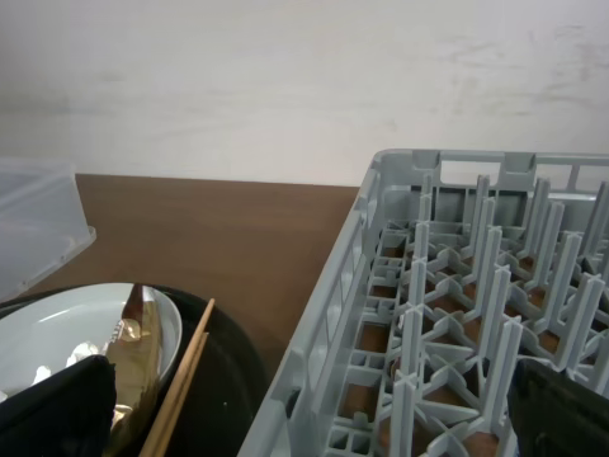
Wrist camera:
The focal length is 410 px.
depth reading for the surface at <523, 234>: 458 millimeters
sensor-to-surface at <36, 100> distance: 741 millimeters
the surface at <523, 234> to the surface at <36, 100> straight line: 817 millimeters
the surface at <359, 80> depth value: 575 millimeters
the surface at <555, 55> depth: 498 millimeters
the surface at <359, 80>–the surface at <310, 149> distance: 128 millimeters
Distance (the surface at <527, 394>, the surface at <42, 216>): 508 millimeters
the surface at <310, 149> or the surface at <42, 216> in front: the surface at <42, 216>
